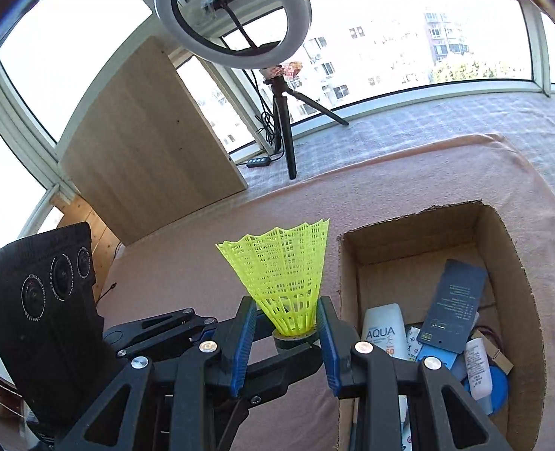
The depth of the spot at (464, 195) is 23.6 cm.
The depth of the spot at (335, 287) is 25.9 cm.
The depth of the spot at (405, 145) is 34.6 cm.
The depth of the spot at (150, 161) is 47.7 cm.
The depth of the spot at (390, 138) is 38.0 cm.
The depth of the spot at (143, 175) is 50.2 cm.
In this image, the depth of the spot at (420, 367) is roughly 5.7 cm.
